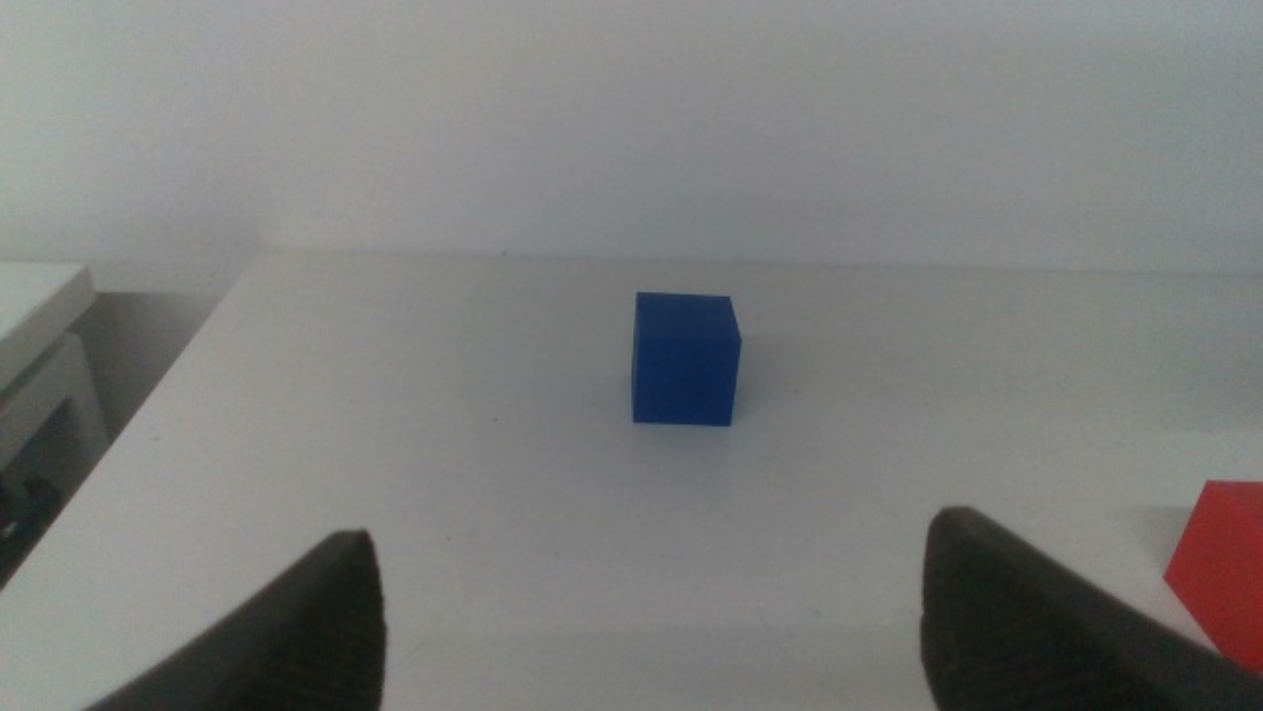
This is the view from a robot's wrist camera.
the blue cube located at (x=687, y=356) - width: 5.2 cm
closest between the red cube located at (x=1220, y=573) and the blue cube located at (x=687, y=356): the red cube
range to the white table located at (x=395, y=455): 43.3 cm
